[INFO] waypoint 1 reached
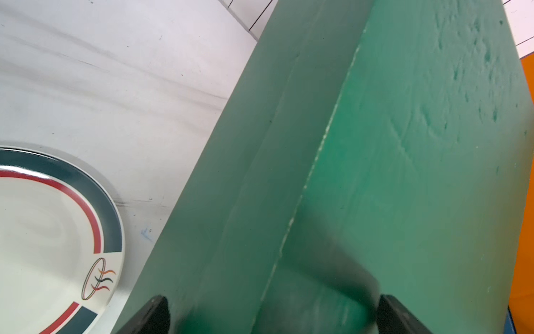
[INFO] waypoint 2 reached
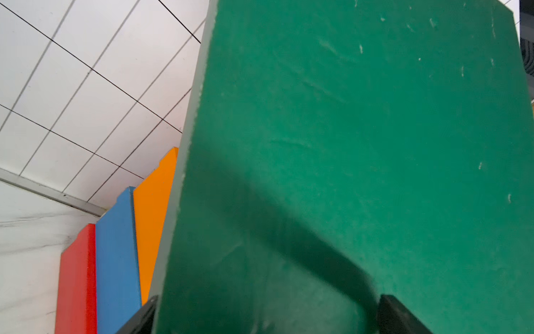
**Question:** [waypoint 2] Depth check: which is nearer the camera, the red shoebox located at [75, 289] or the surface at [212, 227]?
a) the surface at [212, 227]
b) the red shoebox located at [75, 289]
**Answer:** a)

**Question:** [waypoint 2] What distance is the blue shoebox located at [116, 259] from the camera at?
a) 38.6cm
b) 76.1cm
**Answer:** a)

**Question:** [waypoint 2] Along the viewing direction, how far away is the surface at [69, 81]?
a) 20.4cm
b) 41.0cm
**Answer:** b)

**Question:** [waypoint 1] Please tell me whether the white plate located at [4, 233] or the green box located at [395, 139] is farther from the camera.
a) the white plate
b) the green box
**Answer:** a)

